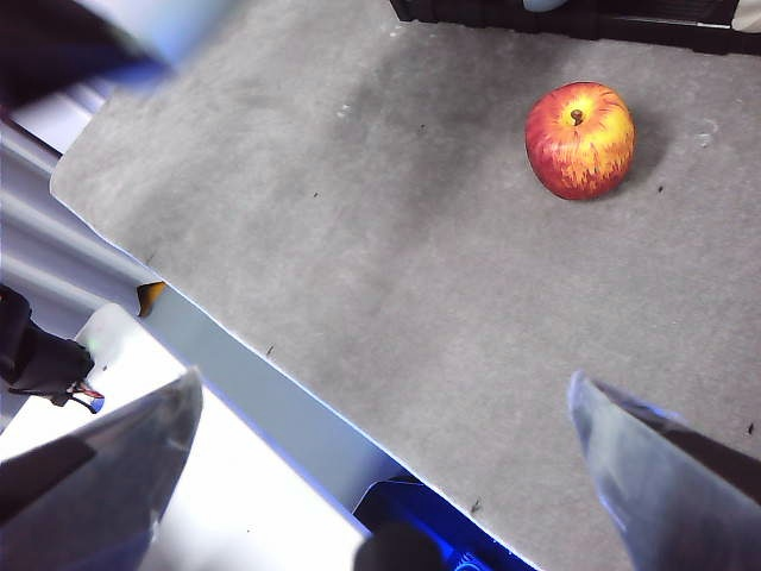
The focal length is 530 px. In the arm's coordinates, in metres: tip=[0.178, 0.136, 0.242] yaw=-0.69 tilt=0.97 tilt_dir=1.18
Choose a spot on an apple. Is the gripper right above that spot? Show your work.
Apple: pixel (579, 127)
Where the gripper would land: (541, 516)
Offset right in the picture: about 0.066 m
Offset up in the picture: about 0.220 m
Picture right, in the arm's axes = (cos(yaw), sin(yaw)) = (cos(-0.69), sin(-0.69)) = (0.771, -0.637)
Picture up, in the arm's axes = (-sin(yaw), cos(yaw)) = (0.637, 0.771)
Move = offset right * picture right + offset up * picture up = 0.066 * (0.771, -0.637) + 0.220 * (0.637, 0.771) = (0.191, 0.128) m
Target = tip + move = (0.178, 0.136) + (0.191, 0.128) = (0.369, 0.264) m
Length of the move = sqrt(0.191^2 + 0.128^2) = 0.230 m
Lined up (within 0.02 m)? 0.230 >= 0.02, so no
